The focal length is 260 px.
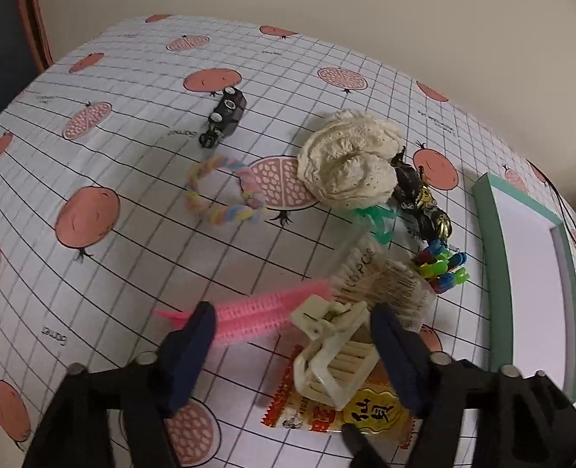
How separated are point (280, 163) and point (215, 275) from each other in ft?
0.377

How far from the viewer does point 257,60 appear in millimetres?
310

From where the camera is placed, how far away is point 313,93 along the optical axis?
11.34 inches

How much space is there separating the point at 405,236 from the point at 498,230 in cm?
11.5

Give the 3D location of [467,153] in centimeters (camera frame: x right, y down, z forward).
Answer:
(25.6, -11.6, 29.9)

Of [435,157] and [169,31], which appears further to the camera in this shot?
[169,31]

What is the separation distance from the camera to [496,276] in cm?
20.0

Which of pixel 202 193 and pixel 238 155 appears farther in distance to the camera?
pixel 238 155

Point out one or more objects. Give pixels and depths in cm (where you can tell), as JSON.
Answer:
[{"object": "pastel ring", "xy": [221, 192]}, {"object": "cream cloth", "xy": [350, 162], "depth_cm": 18.9}, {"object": "black toy car", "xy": [226, 117], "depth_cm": 20.9}, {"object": "fruit-print tabletop", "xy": [78, 166], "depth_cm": 19.8}, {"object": "pink clip", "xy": [262, 314], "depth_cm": 15.0}]

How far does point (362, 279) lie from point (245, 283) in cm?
7.9

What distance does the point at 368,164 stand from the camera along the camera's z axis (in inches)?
7.16

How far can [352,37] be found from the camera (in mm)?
367

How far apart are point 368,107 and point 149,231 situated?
0.284 m

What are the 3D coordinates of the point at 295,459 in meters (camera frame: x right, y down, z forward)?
(0.005, 0.151, 0.128)

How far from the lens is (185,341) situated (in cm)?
8.1

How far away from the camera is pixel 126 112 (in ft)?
0.776

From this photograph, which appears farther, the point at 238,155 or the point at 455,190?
the point at 455,190

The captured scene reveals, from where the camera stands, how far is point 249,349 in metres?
0.160
